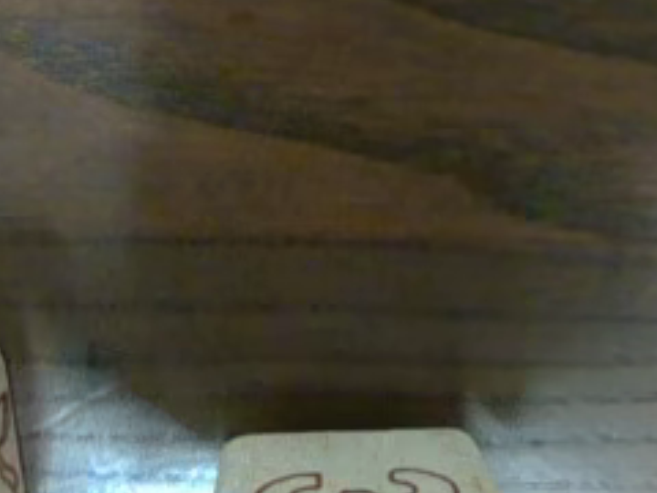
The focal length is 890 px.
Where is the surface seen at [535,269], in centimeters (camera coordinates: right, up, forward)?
(2.5, -0.3, 10.6)

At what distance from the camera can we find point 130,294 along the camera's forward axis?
4.19 inches

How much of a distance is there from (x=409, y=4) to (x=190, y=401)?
5.4cm

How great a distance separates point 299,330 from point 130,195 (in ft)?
0.08

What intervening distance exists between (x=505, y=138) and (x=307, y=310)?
0.03 meters

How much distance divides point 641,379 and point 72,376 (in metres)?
0.07

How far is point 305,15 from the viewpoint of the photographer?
100mm

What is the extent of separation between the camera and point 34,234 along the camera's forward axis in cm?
10.5

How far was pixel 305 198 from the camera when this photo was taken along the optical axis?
0.10m

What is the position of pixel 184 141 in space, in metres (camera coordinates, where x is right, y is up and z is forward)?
(-0.016, 0.012, 0.103)

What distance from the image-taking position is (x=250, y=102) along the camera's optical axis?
0.10 meters

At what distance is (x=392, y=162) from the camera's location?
0.10 m

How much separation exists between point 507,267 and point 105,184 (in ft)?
0.16

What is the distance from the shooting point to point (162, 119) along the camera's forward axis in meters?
0.10

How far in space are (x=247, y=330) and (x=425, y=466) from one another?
28 mm

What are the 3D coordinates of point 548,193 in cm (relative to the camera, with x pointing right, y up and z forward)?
(2.6, 0.6, 10.4)

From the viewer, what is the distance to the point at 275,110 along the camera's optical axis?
0.10m

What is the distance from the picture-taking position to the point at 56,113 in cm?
10.2
